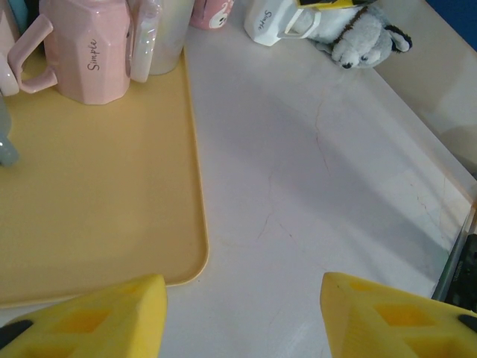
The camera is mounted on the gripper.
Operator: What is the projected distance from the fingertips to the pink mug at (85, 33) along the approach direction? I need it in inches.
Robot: 8.2 inches
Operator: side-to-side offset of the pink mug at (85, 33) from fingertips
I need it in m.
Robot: left by 0.135 metres
